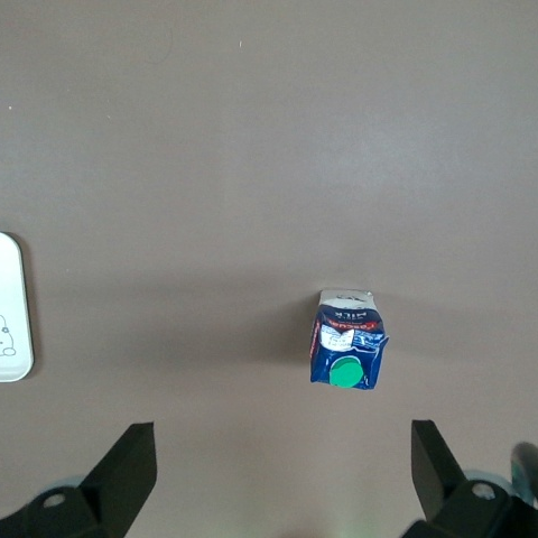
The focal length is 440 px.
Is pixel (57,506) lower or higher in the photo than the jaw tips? lower
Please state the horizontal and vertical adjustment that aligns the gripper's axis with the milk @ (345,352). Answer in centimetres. 4.7 centimetres to the right, 5.1 centimetres down
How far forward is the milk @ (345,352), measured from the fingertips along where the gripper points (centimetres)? ~26.0 centimetres
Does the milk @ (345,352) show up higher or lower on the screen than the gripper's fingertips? higher
